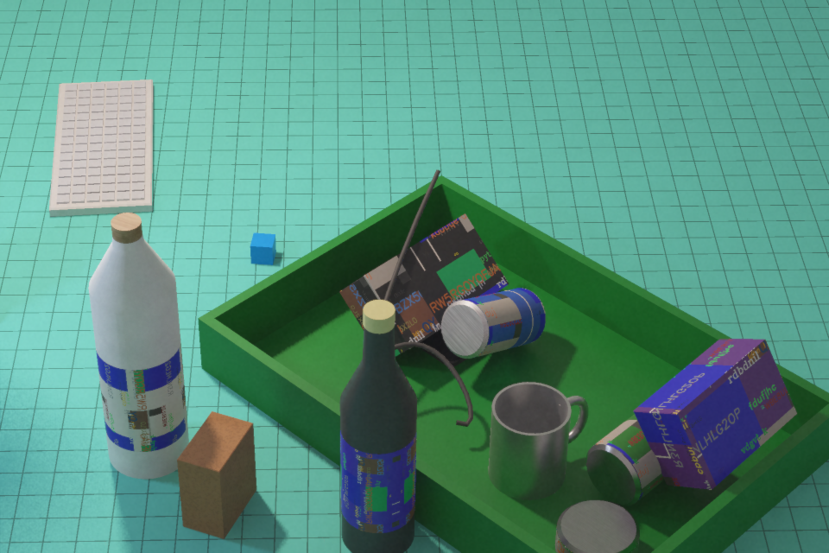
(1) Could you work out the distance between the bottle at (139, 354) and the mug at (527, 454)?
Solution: 0.41 m
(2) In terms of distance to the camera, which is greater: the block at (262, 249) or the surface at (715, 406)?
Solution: the block at (262, 249)
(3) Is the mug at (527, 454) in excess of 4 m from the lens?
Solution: no
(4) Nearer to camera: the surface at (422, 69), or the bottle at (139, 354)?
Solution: the bottle at (139, 354)
